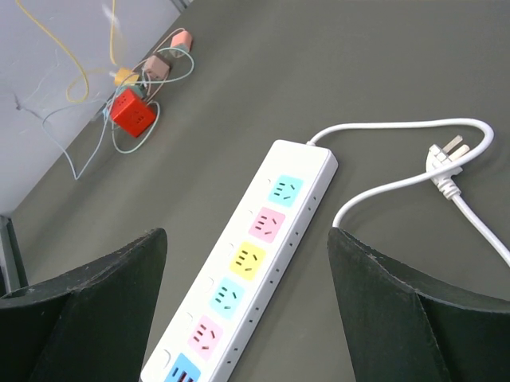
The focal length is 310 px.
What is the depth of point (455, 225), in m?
0.27
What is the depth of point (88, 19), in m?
0.73
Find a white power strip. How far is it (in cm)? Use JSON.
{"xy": [204, 340], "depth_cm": 29.9}
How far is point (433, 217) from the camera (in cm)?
27.6
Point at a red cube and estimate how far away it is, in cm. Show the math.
Pixel: (130, 111)
Edges: (115, 98), (146, 128)
Size in pixels = √((146 - 115)² + (128 - 98)²) = 43 px
Physical size ≈ 7.8 cm
Distance from the camera = focal length · physical size / size in pixels = 310 · 7.8 / 43 = 56.2 cm
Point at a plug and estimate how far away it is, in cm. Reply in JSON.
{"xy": [440, 157], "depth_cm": 27.3}
